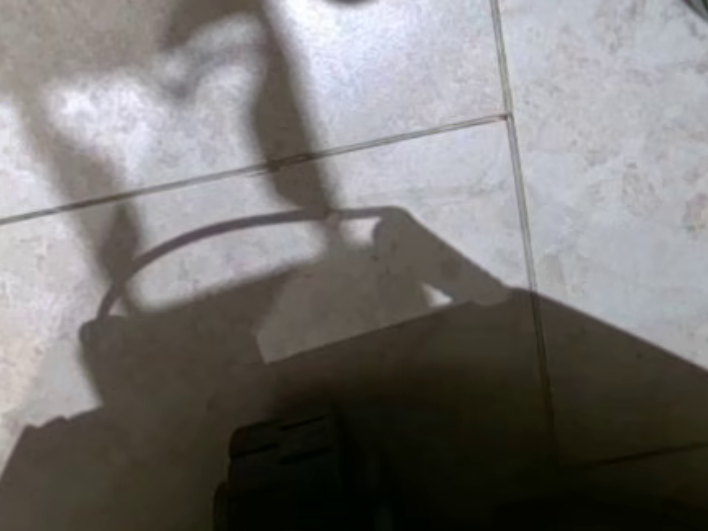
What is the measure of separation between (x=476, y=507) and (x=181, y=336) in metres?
0.204

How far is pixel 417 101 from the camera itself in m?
0.527

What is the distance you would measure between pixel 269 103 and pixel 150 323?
133mm

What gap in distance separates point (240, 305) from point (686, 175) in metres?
0.241

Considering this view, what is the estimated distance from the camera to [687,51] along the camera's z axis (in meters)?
0.539

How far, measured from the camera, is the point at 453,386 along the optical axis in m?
0.594

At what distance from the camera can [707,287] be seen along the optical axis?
1.943 ft

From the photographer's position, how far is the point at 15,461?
57.2cm

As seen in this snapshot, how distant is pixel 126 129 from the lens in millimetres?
508

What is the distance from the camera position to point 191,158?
0.519 meters

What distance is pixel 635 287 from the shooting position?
1.928ft

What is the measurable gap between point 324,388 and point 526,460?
0.127 m

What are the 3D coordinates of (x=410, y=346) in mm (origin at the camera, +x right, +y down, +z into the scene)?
(28, 42, 580)

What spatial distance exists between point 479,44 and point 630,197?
0.390 feet

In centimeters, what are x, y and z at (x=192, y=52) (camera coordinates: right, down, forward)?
(-7.8, -10.3, 49.9)

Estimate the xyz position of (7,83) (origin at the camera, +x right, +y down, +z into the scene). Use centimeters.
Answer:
(-16.7, -8.8, 49.0)

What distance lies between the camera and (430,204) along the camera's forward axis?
549 millimetres

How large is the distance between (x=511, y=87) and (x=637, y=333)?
0.160 meters
